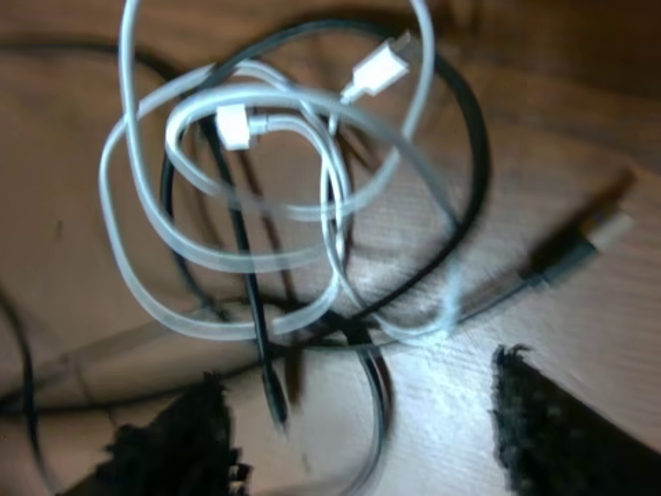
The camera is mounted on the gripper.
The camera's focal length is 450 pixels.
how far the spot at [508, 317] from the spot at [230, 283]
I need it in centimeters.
11.7 centimeters
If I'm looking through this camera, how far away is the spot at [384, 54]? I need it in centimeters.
14.2 centimeters
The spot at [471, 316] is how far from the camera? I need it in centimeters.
16.0 centimeters
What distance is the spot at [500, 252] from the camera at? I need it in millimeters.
149 millimeters
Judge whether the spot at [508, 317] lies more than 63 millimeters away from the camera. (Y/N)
Y
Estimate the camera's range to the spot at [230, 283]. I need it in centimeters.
20.0 centimeters
